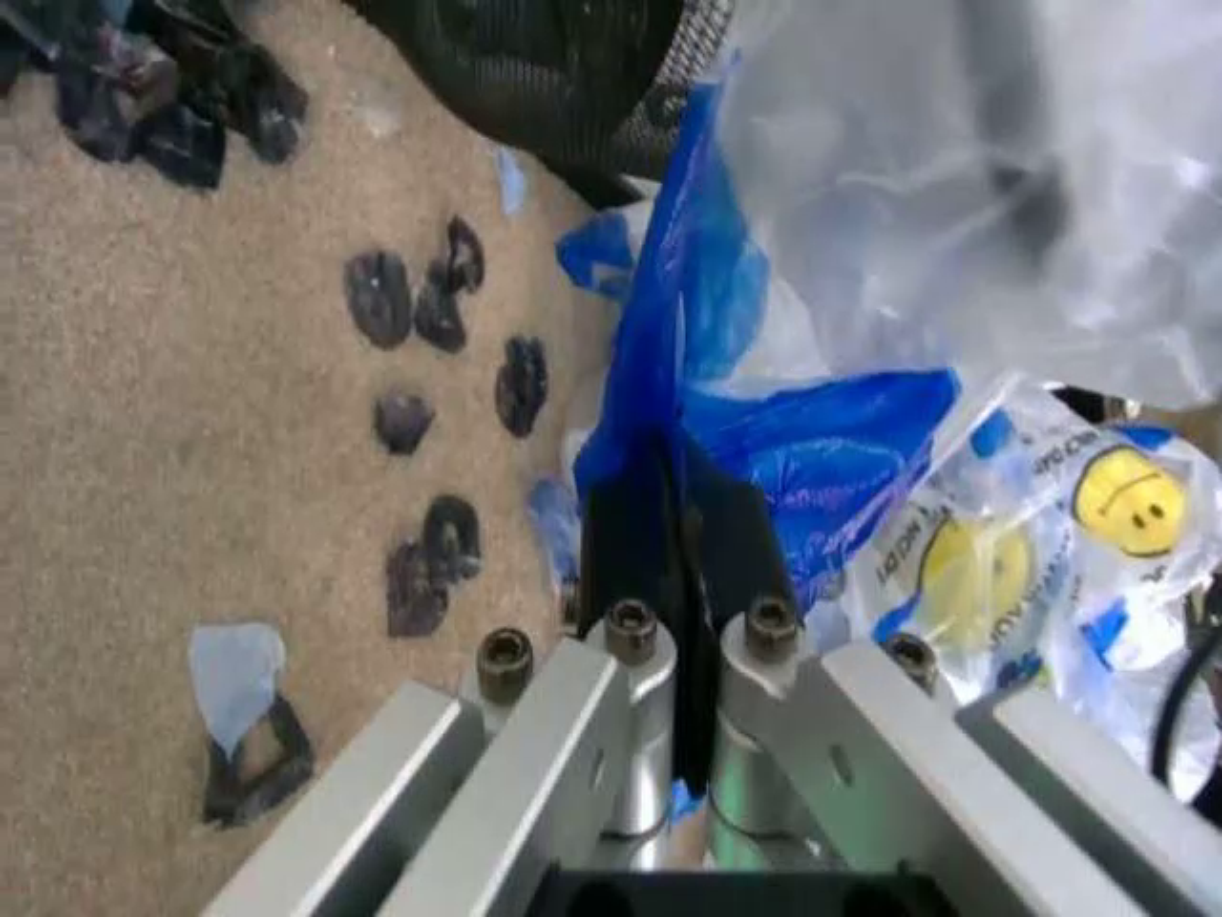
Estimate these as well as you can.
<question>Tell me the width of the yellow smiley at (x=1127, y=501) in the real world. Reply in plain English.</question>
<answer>The span of the yellow smiley at (x=1127, y=501) from edge to edge is 11.7 cm.</answer>
